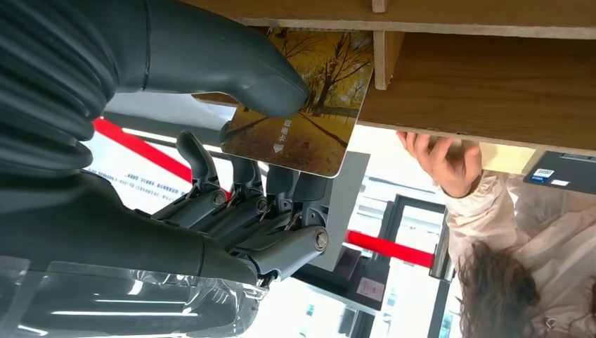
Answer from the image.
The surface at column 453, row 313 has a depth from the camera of 3.19m.
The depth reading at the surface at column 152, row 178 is 3.61m.
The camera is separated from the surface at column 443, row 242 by 0.95m.
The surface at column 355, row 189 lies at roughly 1.00m from the camera.
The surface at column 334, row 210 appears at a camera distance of 0.98m.
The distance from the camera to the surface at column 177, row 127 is 3.82m.
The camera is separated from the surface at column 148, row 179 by 3.63m.
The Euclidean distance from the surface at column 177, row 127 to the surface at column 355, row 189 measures 3.36m.
